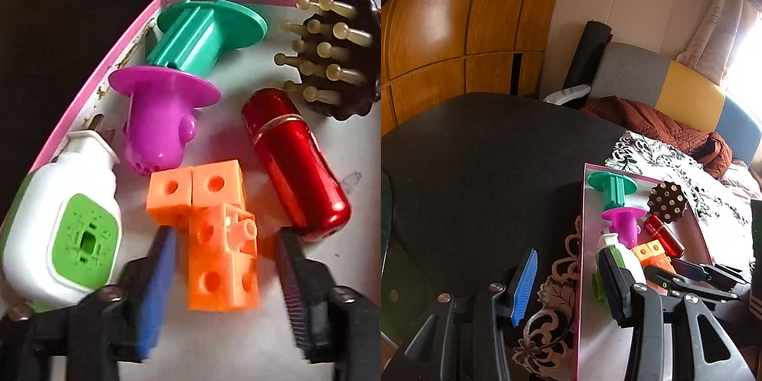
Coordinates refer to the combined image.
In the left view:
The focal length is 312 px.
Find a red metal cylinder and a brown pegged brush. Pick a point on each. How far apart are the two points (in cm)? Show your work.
Red metal cylinder: at (297, 163), depth ≈ 12.3 cm
Brown pegged brush: at (348, 56), depth ≈ 12.2 cm
Difference in the image plane ≈ 5.1 cm
Depth difference = 12.3 − 12.2 = 0.1 cm
Distance = √(difference in the image plane² + depth difference²) = √(5.1² + 0.1²) = 5.1 cm
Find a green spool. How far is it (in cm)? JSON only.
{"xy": [205, 32], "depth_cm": 16.8}
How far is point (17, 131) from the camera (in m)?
0.206
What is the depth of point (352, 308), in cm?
7.0
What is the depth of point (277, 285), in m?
0.119
